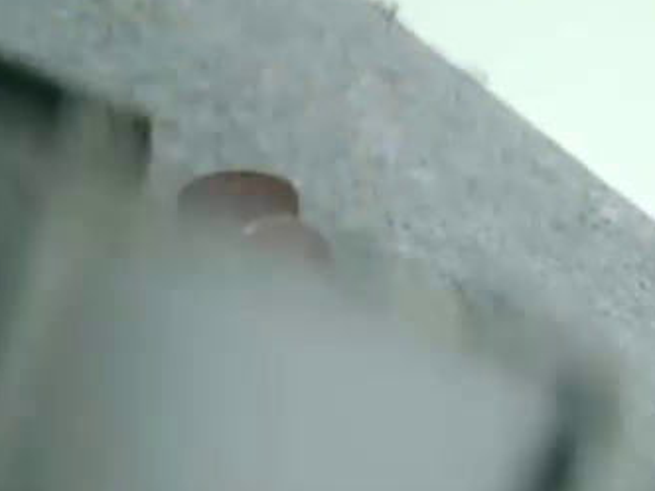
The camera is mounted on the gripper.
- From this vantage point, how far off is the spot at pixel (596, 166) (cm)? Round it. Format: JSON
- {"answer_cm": 45}
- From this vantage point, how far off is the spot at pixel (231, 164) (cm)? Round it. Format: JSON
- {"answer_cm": 32}
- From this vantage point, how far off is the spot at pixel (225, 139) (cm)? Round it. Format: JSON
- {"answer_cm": 33}
